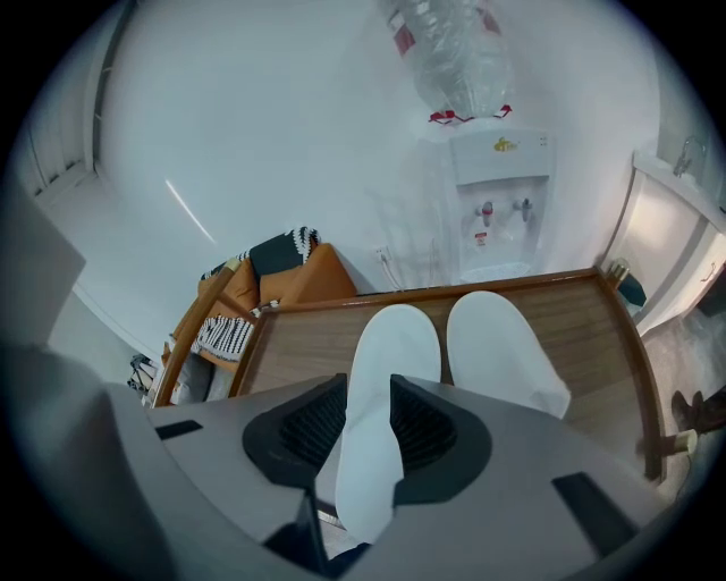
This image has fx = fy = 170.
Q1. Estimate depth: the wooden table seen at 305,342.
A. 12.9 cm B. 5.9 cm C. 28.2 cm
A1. C

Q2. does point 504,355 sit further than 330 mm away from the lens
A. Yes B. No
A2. B

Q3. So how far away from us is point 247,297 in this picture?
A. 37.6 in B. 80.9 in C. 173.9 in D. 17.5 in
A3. A

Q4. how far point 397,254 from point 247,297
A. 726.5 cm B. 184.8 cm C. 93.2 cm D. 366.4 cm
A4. C

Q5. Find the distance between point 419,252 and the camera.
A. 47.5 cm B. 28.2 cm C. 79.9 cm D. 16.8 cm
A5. C

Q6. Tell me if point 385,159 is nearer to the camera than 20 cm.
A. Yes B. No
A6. B

